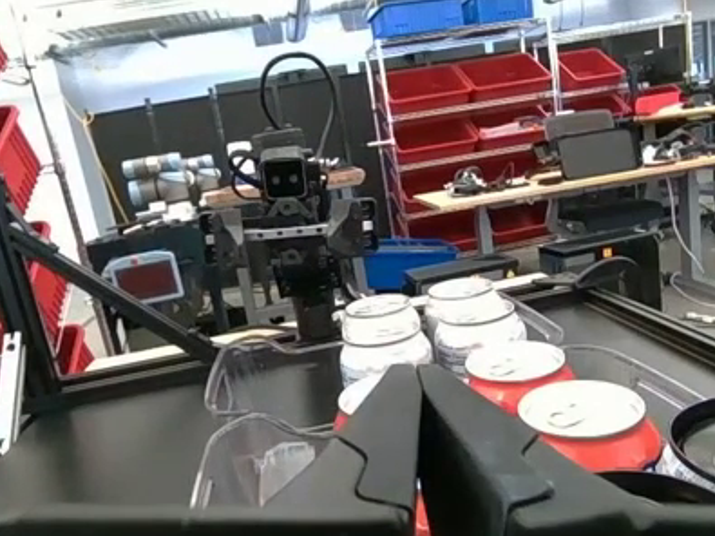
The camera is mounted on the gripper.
what depth is point column 198, row 384 at
[meters]
0.75 m
Give me the range from the camera to point column 476, row 120. [meters]
3.65 m
Does point column 433, row 239 sit beyond the 2 m mark from the camera? Yes or no?
Yes
At what distance from the camera does point column 638, row 89 appear, in meters?
4.36 m
What distance is point column 292, row 33 from the camera at, in meters?
4.93 m
